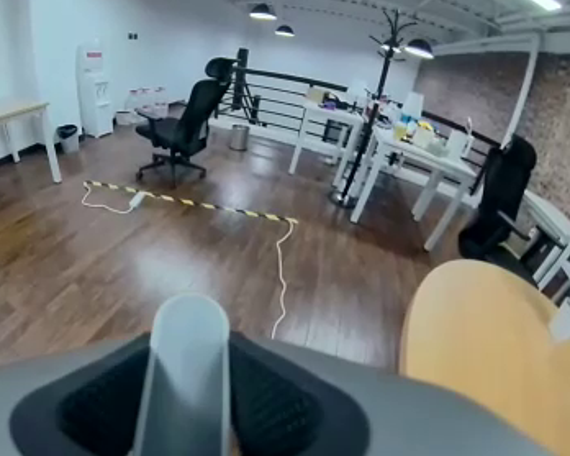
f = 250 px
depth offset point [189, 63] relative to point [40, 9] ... 3.01 meters
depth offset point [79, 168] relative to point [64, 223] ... 0.54 meters
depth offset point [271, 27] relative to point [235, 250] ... 3.62 meters
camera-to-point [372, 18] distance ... 4.83 meters
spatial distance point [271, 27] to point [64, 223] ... 6.58 meters
